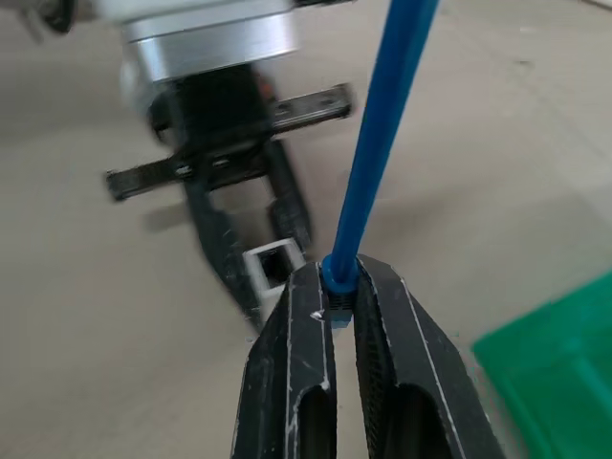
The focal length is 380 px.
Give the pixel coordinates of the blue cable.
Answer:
[382,125]

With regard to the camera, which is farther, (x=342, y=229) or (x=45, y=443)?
(x=45, y=443)

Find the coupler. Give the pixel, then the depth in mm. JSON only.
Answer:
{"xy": [272, 264], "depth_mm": 146}

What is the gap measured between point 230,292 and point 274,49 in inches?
3.36

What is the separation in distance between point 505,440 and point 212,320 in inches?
4.68

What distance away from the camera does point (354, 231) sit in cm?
7.8

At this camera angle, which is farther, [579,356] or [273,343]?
[579,356]

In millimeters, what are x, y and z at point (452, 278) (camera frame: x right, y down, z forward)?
(67, 22, 167)

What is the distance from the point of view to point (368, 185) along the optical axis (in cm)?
7.0

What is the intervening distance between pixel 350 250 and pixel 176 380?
0.315ft

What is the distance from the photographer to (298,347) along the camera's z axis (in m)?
0.063

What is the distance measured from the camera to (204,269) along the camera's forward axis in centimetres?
16.6

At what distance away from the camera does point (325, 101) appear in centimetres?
16.8

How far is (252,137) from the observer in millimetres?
149

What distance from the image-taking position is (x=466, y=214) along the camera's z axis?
187mm

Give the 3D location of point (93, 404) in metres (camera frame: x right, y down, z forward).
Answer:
(-0.074, 0.062, 0.133)

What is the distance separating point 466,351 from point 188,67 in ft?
0.476

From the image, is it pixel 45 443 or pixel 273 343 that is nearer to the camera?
pixel 273 343

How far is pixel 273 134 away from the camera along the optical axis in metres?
0.156
